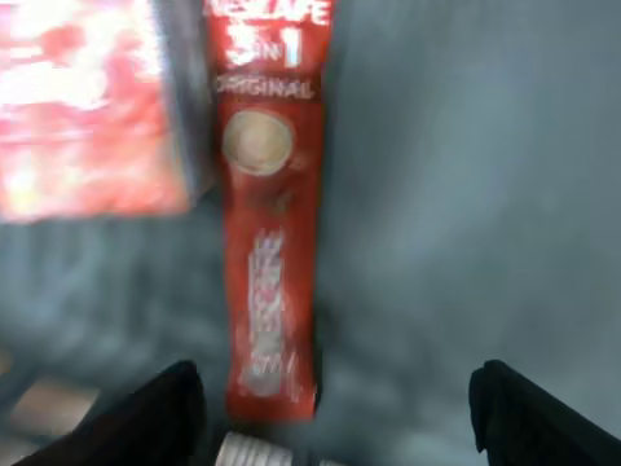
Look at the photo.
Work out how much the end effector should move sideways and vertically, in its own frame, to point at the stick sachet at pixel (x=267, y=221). left: 2.0 centimeters; up: 2.3 centimeters
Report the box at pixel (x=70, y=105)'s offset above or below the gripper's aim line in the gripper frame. up: 5.7 centimeters
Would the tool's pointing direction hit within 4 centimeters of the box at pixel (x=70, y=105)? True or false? false
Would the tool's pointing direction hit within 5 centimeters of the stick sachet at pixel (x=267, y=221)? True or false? true
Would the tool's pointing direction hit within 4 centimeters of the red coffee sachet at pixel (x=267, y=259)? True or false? true
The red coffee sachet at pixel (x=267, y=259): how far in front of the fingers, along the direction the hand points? approximately 4.0 centimeters
